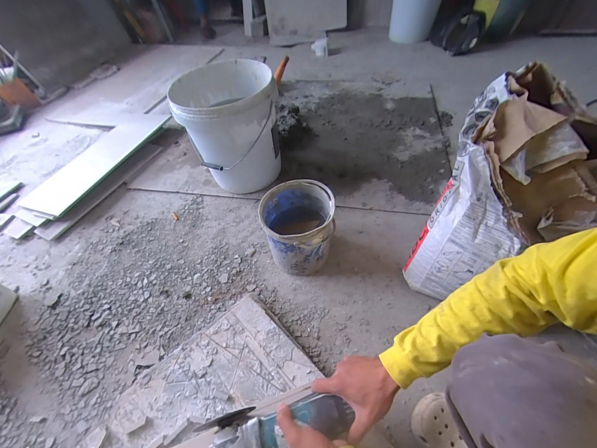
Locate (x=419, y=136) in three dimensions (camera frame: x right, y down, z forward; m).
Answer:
(0.459, -0.333, 0.958)

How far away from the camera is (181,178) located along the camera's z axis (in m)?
0.929

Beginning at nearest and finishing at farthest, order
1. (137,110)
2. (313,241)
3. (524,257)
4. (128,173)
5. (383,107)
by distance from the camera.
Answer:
1. (524,257)
2. (313,241)
3. (128,173)
4. (383,107)
5. (137,110)

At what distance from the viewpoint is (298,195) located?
66.3 cm

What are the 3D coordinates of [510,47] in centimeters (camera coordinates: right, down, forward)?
(109.0, -90.6, 129.4)

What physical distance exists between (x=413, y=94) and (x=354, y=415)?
4.017ft

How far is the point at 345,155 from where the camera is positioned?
940 mm

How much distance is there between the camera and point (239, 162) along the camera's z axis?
73.2 cm

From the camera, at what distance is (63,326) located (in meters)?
0.640

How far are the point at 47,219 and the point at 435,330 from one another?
3.667 feet

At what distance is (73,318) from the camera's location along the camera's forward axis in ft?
2.131

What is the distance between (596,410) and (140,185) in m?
1.124

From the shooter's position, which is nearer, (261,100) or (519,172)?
(519,172)

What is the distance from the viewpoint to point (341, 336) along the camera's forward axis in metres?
0.585

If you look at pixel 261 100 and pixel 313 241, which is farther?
pixel 261 100

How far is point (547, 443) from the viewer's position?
0.172 meters

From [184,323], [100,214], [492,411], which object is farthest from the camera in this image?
[100,214]

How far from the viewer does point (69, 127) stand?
1179 mm

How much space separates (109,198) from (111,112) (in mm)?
582

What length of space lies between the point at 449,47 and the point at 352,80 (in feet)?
1.732

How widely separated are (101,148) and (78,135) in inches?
9.24

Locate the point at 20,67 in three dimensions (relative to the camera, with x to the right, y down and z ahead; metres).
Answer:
(-1.408, -0.793, 1.273)

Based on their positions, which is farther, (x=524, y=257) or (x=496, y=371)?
(x=524, y=257)
